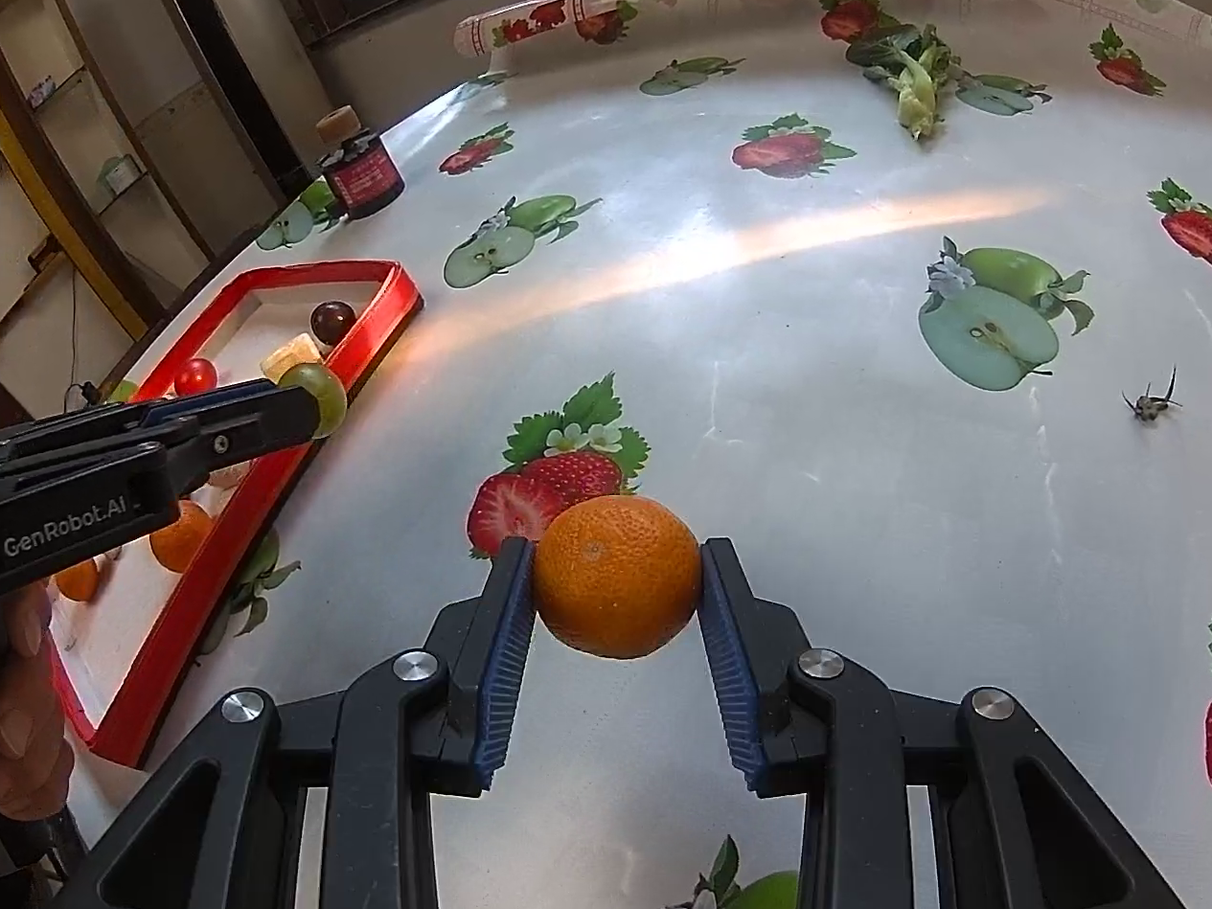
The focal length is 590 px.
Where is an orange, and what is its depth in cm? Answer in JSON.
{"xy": [615, 565], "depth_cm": 10.8}
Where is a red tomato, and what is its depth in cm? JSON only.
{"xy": [194, 375], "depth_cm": 31.5}
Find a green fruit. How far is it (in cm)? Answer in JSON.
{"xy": [988, 336], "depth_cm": 19.7}
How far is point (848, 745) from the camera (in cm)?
6.1
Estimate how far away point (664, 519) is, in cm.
11.7
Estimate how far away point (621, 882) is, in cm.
11.7
